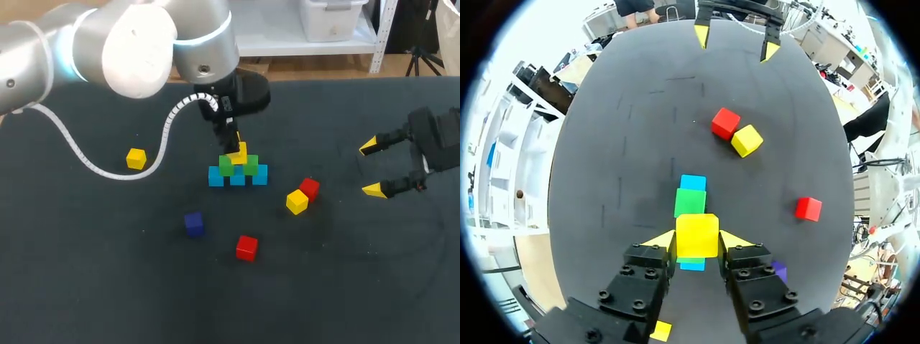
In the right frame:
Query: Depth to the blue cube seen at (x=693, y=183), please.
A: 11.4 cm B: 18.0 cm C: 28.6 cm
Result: B
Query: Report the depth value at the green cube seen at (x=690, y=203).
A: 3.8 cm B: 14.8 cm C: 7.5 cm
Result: B
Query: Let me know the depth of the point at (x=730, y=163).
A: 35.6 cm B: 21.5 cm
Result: B
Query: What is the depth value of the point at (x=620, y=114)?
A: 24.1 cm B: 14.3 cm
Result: A
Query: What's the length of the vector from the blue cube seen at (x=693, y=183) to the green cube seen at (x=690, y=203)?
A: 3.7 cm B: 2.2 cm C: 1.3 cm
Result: A
